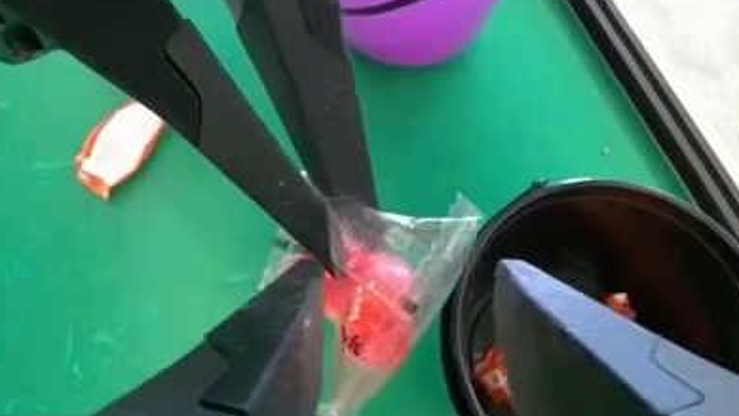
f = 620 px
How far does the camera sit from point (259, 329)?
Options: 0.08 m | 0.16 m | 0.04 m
0.08 m
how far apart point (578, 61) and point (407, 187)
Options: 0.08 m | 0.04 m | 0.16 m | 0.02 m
0.16 m
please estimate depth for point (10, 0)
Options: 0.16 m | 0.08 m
0.08 m
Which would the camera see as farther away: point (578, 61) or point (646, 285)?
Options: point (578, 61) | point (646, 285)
point (578, 61)
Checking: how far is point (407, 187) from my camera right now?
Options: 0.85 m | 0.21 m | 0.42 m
0.42 m
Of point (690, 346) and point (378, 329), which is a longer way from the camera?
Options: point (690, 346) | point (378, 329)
point (690, 346)
